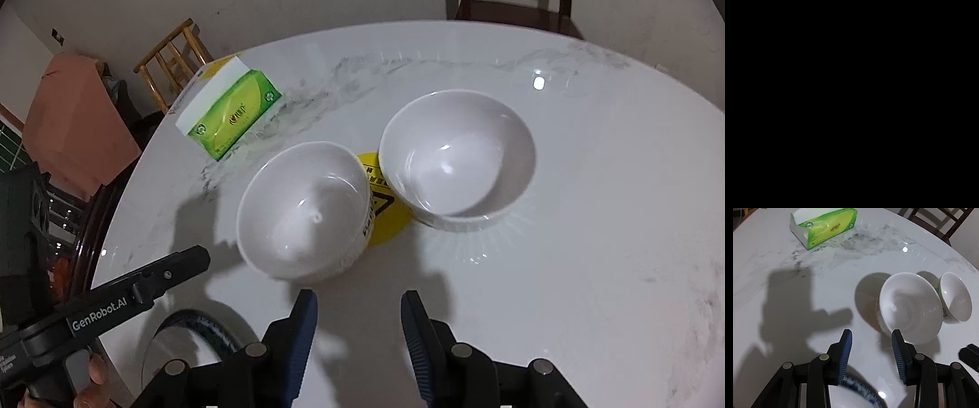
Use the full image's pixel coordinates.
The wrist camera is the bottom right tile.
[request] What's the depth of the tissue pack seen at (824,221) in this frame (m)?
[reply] 0.20 metres
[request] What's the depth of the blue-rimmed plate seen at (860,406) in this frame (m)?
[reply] 0.14 metres
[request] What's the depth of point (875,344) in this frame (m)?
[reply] 0.20 metres
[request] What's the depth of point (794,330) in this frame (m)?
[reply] 0.19 metres
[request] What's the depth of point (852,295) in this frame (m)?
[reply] 0.22 metres
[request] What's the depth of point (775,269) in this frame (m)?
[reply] 0.21 metres
